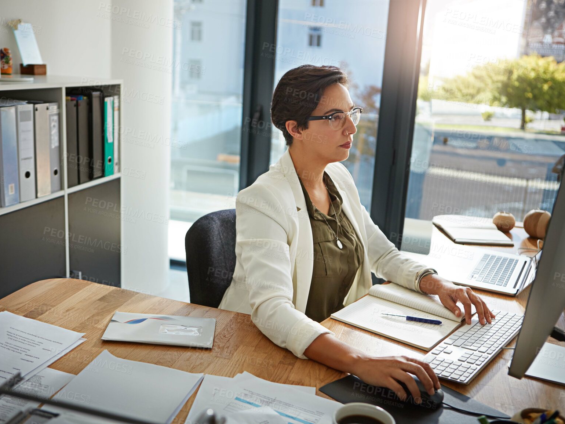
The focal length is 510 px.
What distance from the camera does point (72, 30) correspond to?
101 inches

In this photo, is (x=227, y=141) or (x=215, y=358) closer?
(x=215, y=358)

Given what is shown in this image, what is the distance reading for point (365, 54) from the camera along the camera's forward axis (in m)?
3.13

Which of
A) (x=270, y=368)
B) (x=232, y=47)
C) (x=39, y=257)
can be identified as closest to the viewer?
(x=270, y=368)

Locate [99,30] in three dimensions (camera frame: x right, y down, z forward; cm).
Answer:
(-99, -99, 277)

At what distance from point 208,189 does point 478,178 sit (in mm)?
1815

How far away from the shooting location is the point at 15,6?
2.20 meters

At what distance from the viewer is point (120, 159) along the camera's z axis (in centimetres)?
256

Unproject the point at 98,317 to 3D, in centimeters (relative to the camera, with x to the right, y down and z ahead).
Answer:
(-46, 27, 128)

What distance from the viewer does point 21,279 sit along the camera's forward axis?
193 centimetres

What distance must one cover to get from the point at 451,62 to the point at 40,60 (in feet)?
7.13

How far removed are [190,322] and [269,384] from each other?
331 mm

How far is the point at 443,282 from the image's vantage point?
1544 mm

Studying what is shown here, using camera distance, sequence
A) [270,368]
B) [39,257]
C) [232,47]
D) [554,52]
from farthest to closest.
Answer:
[232,47], [554,52], [39,257], [270,368]

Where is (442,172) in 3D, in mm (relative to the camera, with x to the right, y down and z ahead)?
(967, -238, 3145)

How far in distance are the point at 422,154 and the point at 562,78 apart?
2.70 ft

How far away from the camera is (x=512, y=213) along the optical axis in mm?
3099

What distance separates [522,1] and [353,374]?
8.34ft

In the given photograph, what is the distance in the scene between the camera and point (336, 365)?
44.0 inches

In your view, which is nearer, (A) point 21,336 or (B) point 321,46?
(A) point 21,336

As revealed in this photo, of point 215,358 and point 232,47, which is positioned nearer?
point 215,358

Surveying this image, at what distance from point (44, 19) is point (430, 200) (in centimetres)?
234

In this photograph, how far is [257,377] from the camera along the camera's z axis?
107 centimetres
